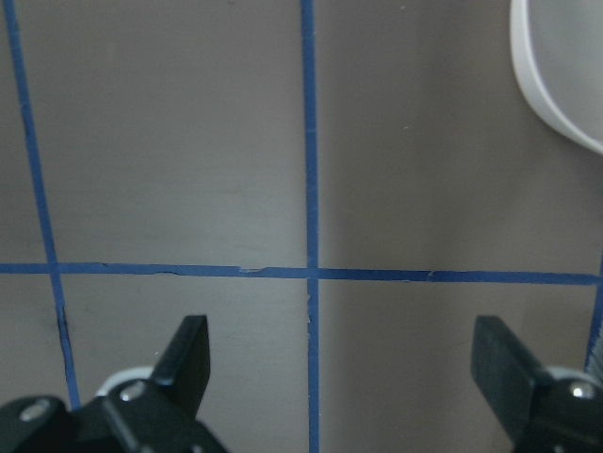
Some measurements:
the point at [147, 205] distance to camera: 14.3 in
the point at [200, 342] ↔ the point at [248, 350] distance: 10.6 in
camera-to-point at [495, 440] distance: 14.8 in
